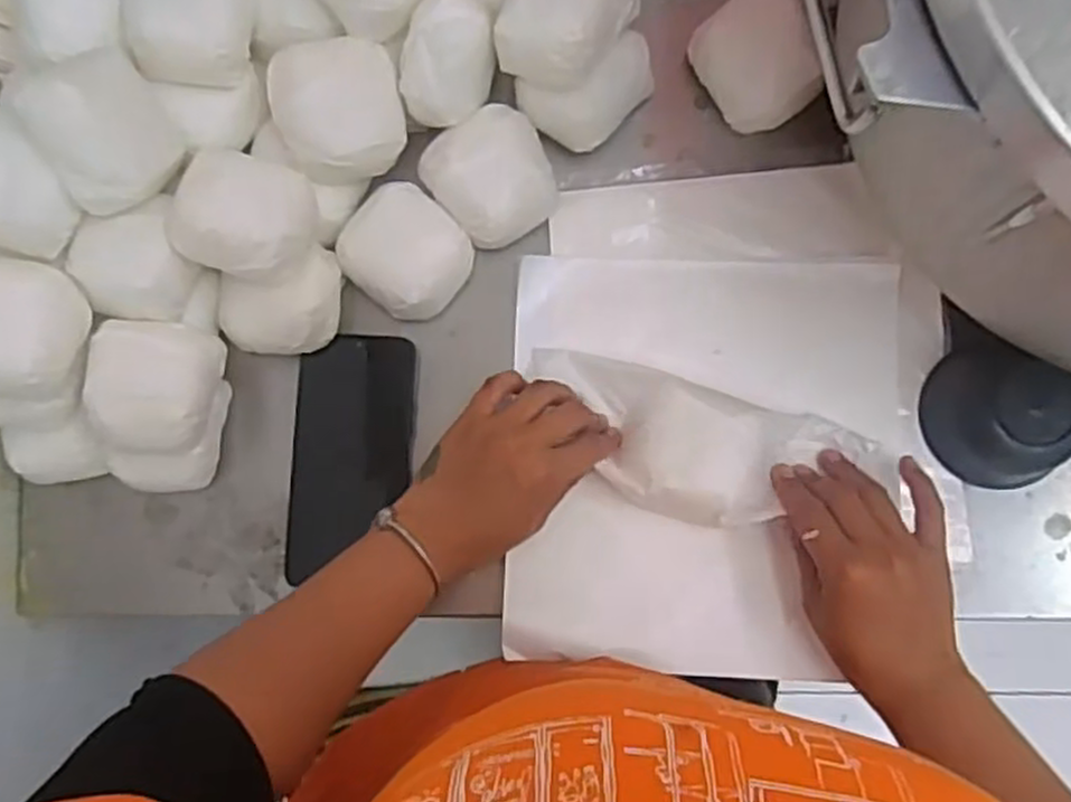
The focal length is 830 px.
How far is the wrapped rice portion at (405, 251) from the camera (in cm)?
55.6
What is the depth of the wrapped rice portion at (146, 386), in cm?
52.2
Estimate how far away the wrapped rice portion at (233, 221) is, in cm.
51.2
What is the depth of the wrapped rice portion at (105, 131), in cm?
48.3
